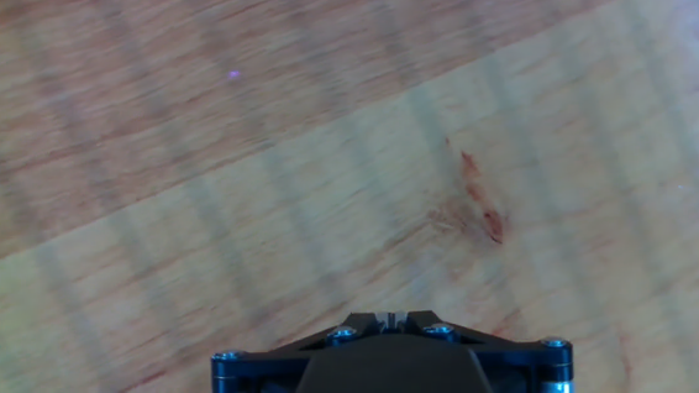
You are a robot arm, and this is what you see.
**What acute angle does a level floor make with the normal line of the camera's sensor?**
About 84°

